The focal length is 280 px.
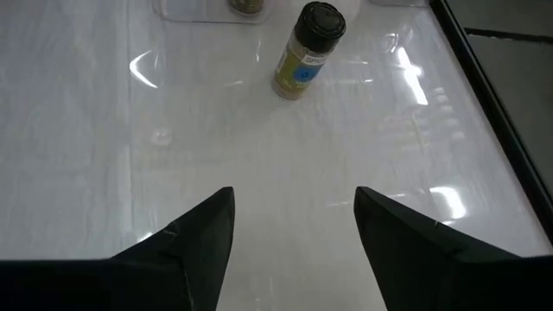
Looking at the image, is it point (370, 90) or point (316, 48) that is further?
point (370, 90)

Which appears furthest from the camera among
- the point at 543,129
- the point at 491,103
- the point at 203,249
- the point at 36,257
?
the point at 543,129

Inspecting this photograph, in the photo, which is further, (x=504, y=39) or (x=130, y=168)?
(x=504, y=39)

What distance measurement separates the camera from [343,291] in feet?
0.91

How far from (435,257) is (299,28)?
243mm

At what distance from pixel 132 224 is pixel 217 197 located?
0.19 meters

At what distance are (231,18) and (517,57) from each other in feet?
8.39

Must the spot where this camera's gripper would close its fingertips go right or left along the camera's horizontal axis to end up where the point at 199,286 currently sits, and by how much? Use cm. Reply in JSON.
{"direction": "left", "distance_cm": 2.9}

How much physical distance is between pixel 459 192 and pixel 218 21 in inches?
15.11

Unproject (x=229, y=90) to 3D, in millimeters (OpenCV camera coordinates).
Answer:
(-53, -76, 326)

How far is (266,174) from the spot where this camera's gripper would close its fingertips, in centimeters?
19.3

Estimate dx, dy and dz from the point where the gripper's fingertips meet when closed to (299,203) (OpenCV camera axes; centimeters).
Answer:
(1.5, 3.2, 19.0)

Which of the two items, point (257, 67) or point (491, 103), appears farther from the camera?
point (491, 103)

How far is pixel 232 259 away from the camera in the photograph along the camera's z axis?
0.26m

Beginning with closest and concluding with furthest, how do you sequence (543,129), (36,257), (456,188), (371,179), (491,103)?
(36,257)
(371,179)
(456,188)
(491,103)
(543,129)

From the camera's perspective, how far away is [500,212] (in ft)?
1.23

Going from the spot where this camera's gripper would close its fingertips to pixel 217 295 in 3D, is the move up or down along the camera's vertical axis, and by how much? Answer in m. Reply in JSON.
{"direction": "down", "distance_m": 0.023}

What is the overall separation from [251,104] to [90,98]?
6.44 inches

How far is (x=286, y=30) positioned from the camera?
0.38 metres

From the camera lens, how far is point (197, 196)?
0.27m

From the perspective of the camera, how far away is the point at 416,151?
372 mm

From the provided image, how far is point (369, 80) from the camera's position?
395 millimetres

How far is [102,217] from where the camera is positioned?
0.24 metres

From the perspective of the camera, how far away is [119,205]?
0.824 ft

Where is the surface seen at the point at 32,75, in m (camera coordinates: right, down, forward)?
(-0.235, -0.078, 0.270)

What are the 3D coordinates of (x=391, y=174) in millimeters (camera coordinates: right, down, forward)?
(144, 24, 346)

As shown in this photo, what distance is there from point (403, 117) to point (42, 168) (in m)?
0.41
